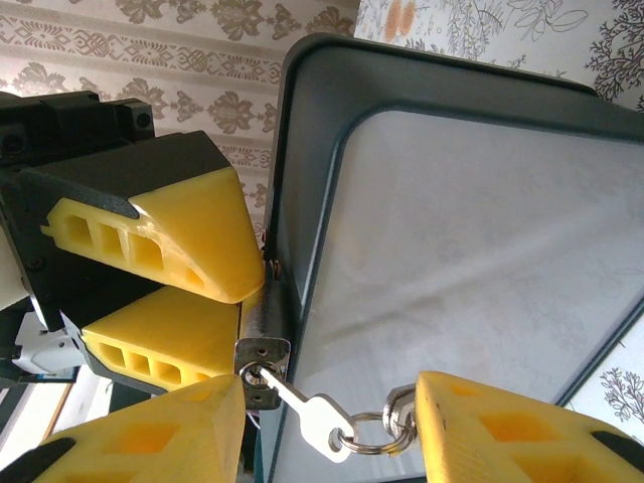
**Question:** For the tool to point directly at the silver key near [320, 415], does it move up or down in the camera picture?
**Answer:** down

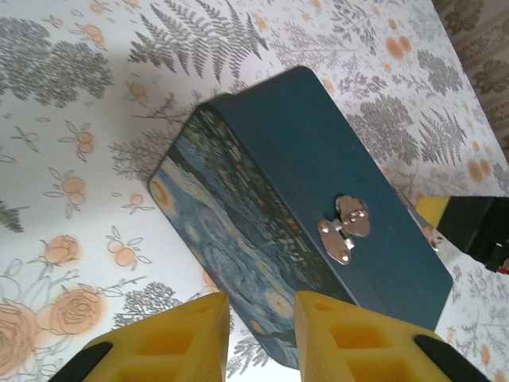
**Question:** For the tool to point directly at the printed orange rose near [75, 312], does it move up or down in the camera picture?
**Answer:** down

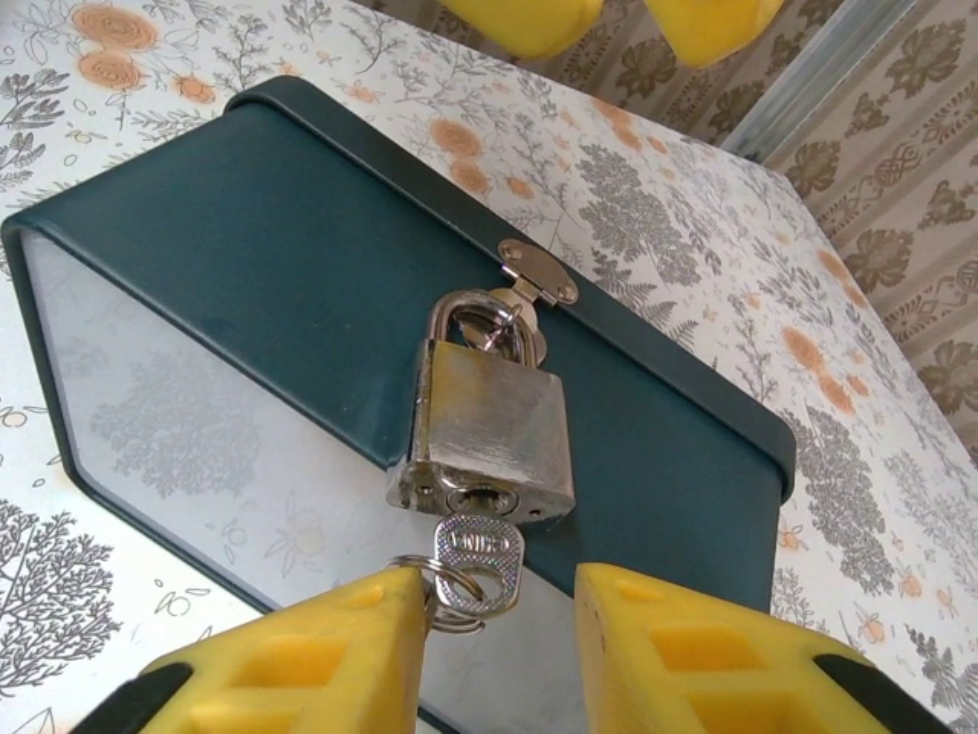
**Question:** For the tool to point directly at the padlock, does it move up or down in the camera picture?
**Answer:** up

